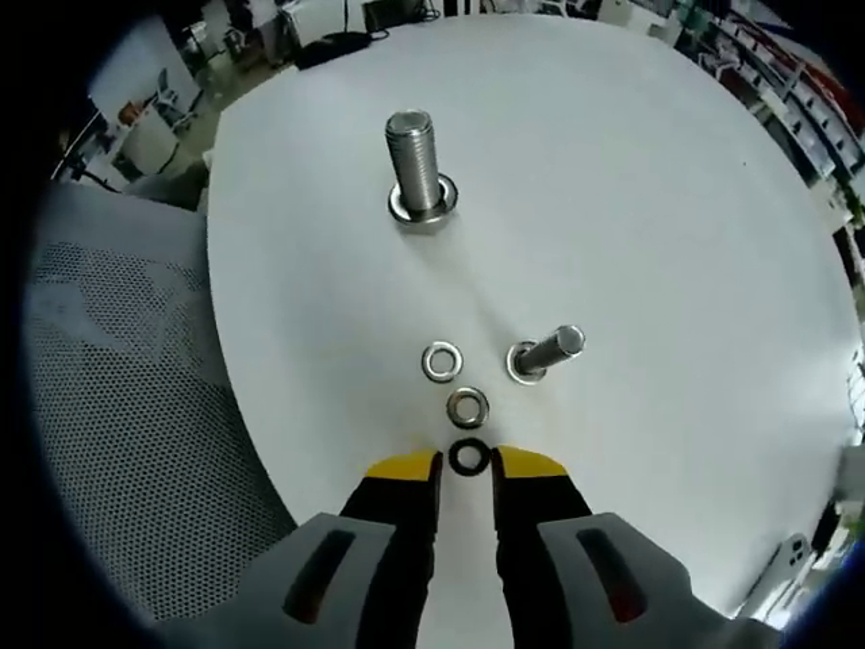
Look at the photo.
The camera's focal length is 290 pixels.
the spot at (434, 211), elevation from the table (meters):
0.017
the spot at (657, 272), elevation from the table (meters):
0.000
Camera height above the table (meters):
0.136
